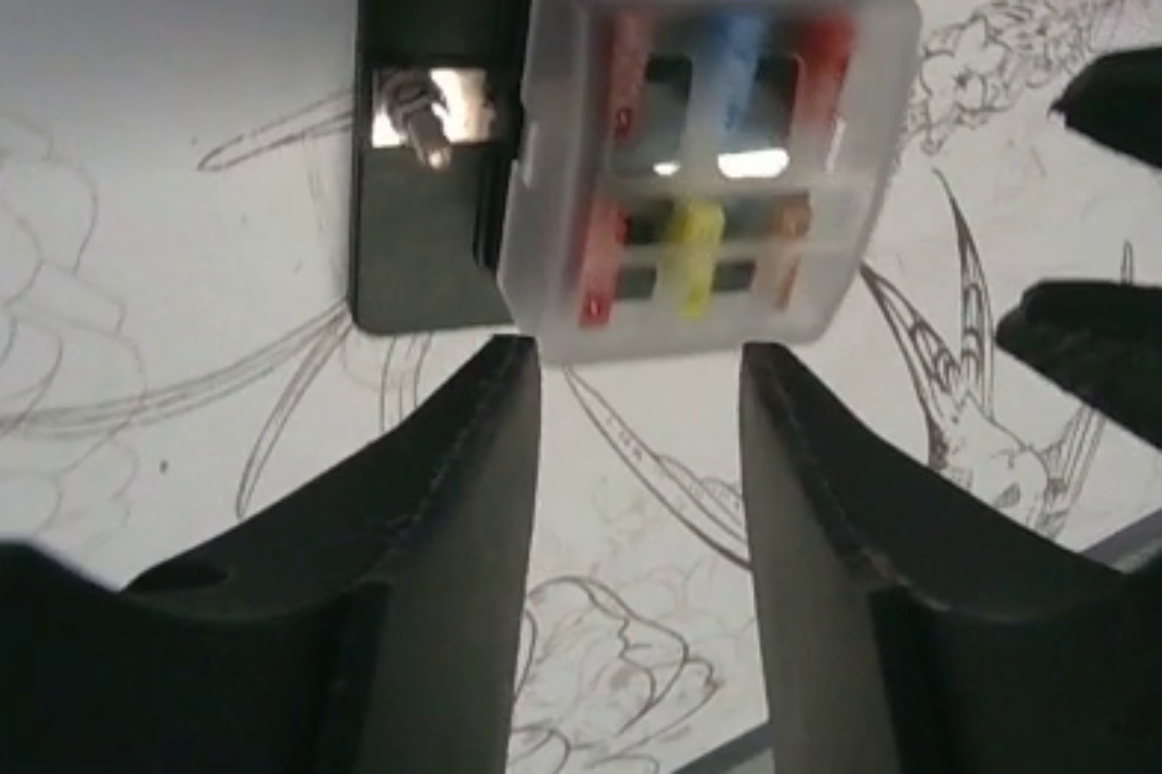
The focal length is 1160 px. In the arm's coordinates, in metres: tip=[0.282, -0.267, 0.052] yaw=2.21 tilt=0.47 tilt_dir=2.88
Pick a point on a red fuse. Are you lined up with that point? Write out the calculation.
Red fuse: at (604, 234)
Going straight down, the gripper lands at: (557, 283)
Gap right in the picture ≈ 0.008 m
Gap up in the picture ≈ 0.007 m
Picture right, in the arm's axes = (cos(yaw), sin(yaw)) = (cos(2.21), sin(2.21)) = (-0.597, 0.803)
Picture up, in the arm's axes = (-sin(yaw), cos(yaw)) = (-0.803, -0.597)
Move = gap right * picture right + gap up * picture up = 0.008 * (-0.597, 0.803) + 0.007 * (-0.803, -0.597) = (-0.010, 0.002) m
Goal = tip + move = (0.282, -0.267) + (-0.010, 0.002) = (0.272, -0.265) m
Length of the move = sqrt((-0.010)^2 + 0.002^2) = 0.010 m
Lined up (within 0.02 m)? 0.010 < 0.02, so yes
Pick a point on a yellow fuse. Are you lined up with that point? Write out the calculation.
Yellow fuse: at (696, 225)
Going straight down, the gripper lands at: (557, 283)
Gap right in the picture ≈ 0.021 m
Gap up in the picture ≈ 0.004 m
Picture right, in the arm's axes = (cos(yaw), sin(yaw)) = (cos(2.21), sin(2.21)) = (-0.597, 0.803)
Picture up, in the arm's axes = (-sin(yaw), cos(yaw)) = (-0.803, -0.597)
Move = gap right * picture right + gap up * picture up = 0.021 * (-0.597, 0.803) + 0.004 * (-0.803, -0.597) = (-0.016, 0.014) m
Goal = tip + move = (0.282, -0.267) + (-0.016, 0.014) = (0.266, -0.253) m
Length of the move = sqrt((-0.016)^2 + 0.014^2) = 0.021 m
Lined up (within 0.02 m)? 0.021 >= 0.02, so no
